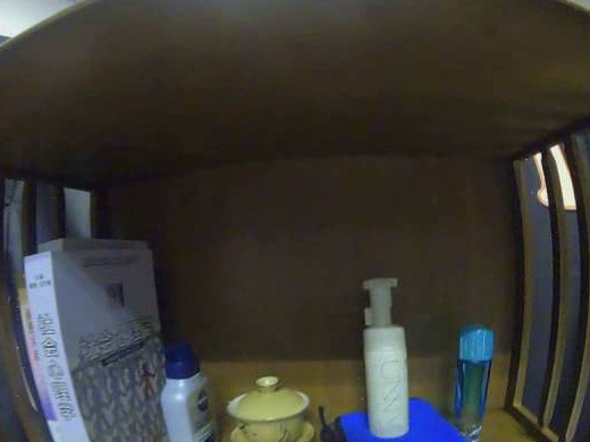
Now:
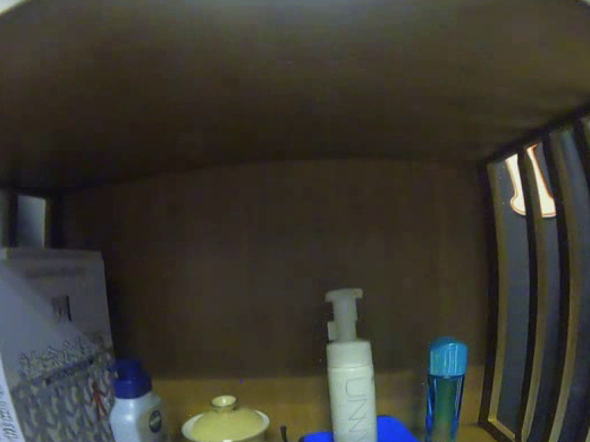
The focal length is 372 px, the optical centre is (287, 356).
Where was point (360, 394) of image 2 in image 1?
[394, 377]
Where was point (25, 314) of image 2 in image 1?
[83, 300]
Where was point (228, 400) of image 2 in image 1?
[271, 381]
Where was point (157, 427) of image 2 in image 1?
[204, 406]
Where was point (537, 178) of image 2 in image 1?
[559, 174]
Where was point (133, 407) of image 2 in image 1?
[183, 387]
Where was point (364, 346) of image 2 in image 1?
[398, 331]
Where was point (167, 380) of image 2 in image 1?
[213, 361]
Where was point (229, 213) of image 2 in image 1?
[270, 205]
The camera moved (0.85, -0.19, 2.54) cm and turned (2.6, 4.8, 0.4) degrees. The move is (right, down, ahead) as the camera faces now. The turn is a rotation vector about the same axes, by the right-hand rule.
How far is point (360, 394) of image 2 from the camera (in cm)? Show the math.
Same point in image 1: (394, 377)
Lens distortion: too large to triangulate
Estimated depth ≈ 32.8 cm
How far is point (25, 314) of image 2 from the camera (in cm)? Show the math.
Same point in image 1: (83, 300)
Lens distortion: too large to triangulate
Estimated depth ≈ 23.0 cm
